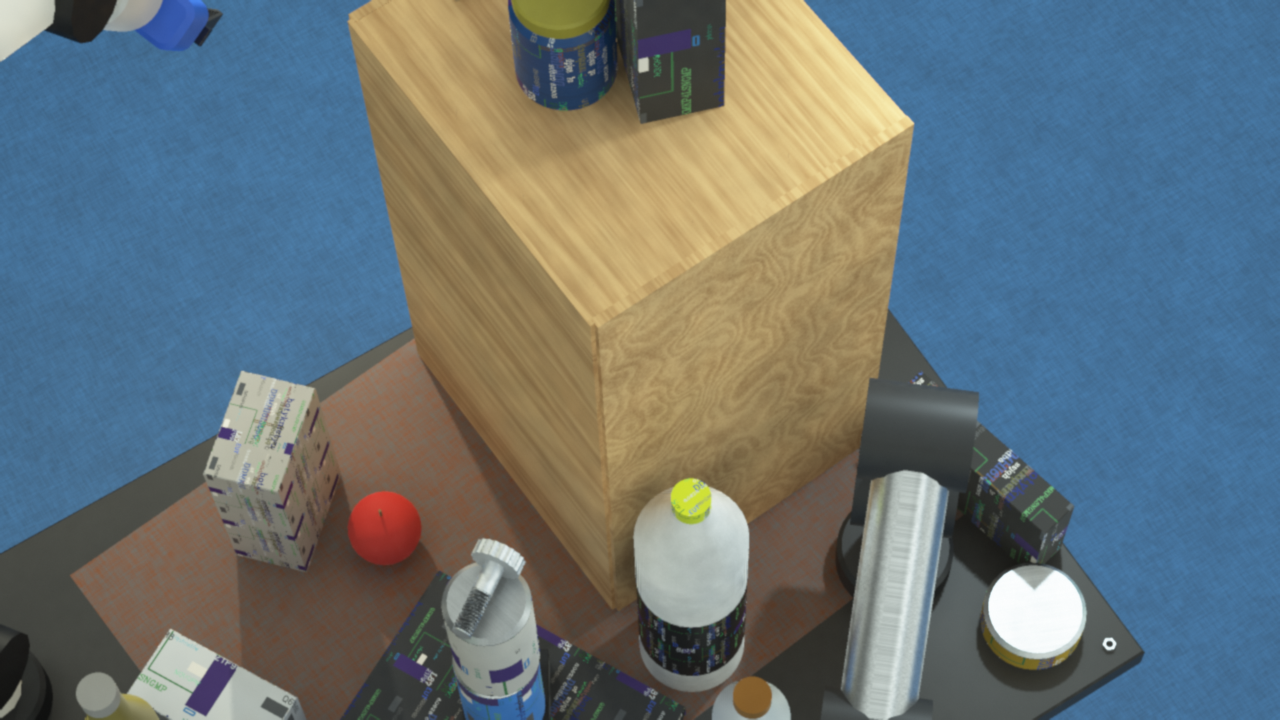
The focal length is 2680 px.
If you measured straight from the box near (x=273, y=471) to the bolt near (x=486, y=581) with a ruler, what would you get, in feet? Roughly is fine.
1 foot
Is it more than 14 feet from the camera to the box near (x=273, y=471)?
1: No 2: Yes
1
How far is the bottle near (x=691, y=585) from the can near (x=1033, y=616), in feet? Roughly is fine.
1 foot
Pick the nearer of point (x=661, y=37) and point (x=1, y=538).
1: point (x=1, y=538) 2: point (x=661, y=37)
2
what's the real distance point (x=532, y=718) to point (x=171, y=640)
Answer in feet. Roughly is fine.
1 foot
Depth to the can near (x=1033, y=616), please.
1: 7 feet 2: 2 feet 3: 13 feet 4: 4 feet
1
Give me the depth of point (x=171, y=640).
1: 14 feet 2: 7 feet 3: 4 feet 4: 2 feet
2
